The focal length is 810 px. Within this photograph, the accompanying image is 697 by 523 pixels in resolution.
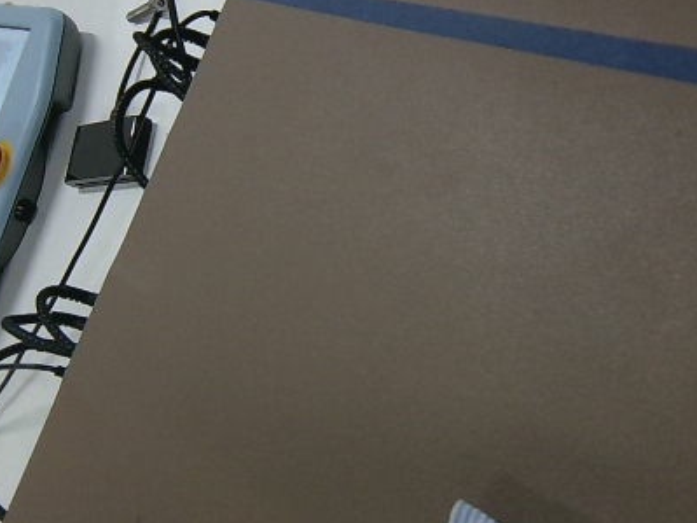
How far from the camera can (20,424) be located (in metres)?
0.554

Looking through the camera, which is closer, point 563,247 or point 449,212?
point 563,247

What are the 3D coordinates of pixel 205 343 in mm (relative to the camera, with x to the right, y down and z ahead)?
(-56, 32, 316)

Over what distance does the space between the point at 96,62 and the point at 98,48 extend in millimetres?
12

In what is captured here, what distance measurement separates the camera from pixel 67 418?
1.163 ft

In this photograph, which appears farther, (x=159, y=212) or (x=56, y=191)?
(x=56, y=191)

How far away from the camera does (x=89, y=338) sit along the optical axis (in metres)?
0.359

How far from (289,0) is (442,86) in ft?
0.315

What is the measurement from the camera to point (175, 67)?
41.7cm

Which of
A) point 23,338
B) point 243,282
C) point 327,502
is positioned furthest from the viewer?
point 23,338

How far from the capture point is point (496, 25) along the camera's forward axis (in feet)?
0.891

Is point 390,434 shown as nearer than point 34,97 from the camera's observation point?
Yes

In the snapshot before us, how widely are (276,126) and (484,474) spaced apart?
0.532ft

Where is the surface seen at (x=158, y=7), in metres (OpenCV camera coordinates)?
(-0.135, -0.179, 0.578)

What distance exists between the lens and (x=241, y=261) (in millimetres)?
316

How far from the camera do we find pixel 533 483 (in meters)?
0.222

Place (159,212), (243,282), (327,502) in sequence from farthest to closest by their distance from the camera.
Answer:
(159,212) → (243,282) → (327,502)

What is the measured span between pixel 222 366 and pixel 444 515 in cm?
10.9

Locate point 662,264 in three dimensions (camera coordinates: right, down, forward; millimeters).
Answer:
(85, 1, 217)

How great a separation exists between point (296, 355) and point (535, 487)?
10.0cm

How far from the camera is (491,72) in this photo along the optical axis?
0.879ft

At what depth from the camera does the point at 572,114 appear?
0.806ft

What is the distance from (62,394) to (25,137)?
0.962ft
